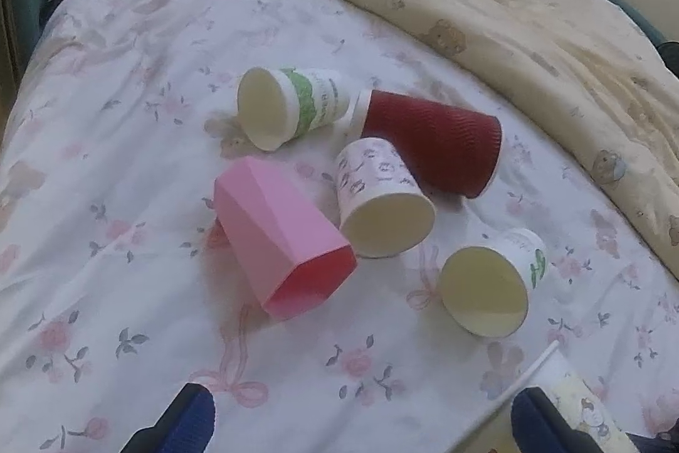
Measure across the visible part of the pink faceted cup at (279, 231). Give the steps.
Actual size: about 5.8 cm
Edges: (239, 262), (314, 204)
Apparent size = sqrt((314 - 239)^2 + (262 - 204)^2) = 95 px
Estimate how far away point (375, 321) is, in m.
0.272
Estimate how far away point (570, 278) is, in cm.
35.7
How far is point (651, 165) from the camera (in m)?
0.440
